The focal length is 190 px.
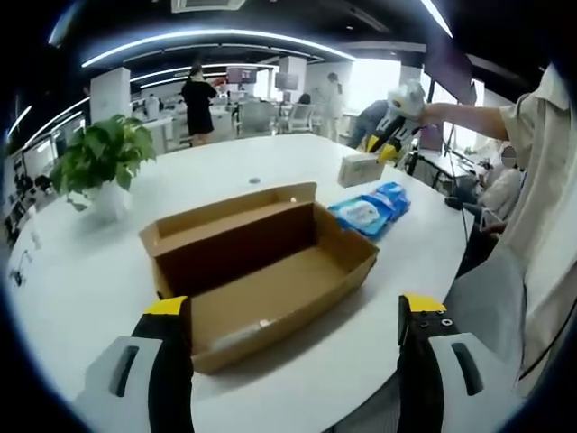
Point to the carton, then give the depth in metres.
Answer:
(359,169), 0.356 metres

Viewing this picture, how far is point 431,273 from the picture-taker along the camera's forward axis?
324 millimetres

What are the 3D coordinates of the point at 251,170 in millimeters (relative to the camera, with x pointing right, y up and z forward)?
(-158, 164, 670)

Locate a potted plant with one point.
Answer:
[101, 158]

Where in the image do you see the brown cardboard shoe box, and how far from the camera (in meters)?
[270, 262], 0.335 meters

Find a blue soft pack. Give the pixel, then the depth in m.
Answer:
[370,209], 0.443 m

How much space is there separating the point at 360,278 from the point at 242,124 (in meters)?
3.31

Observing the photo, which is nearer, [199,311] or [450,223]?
[199,311]

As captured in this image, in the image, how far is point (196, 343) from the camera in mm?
192

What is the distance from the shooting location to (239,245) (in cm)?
29.0

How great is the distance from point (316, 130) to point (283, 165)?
132.75 inches

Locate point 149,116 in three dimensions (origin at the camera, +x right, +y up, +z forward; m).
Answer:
(-3.807, 2.558, 3.359)

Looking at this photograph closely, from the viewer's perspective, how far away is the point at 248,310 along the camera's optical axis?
0.25 m

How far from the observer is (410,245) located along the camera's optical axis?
1.303 ft

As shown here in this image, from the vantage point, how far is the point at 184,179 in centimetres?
59.0

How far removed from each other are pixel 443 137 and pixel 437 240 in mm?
881

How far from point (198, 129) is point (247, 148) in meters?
1.68

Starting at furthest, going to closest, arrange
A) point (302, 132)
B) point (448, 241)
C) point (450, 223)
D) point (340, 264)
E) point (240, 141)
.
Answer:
point (302, 132) → point (240, 141) → point (450, 223) → point (448, 241) → point (340, 264)

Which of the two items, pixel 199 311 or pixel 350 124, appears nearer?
pixel 199 311

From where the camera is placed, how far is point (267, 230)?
1.025 ft

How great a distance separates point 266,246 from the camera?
1.066ft
